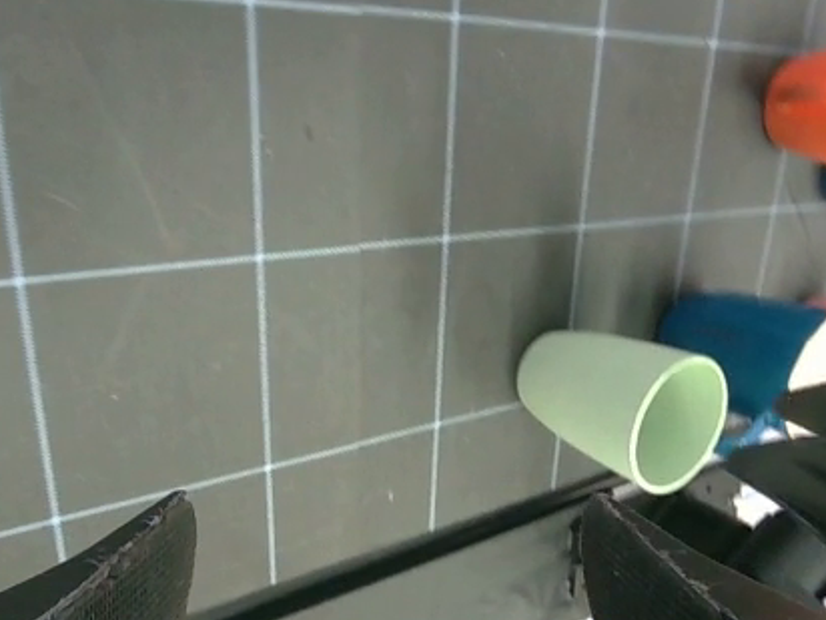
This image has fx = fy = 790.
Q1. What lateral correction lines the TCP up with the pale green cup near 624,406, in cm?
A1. 11.9 to the right

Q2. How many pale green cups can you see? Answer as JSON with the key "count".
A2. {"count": 1}

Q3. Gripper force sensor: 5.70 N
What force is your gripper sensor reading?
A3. My gripper force sensor is reading 5.70 N.

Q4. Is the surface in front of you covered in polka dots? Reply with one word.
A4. No

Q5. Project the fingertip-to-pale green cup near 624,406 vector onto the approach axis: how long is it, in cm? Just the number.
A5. 18.0

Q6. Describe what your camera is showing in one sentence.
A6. A pale green cup lies on its side near a dark blue object on a grey surface marked with a grid of light lines, with an orange-red object at the upper right and dark gripper fingers along the bottom.

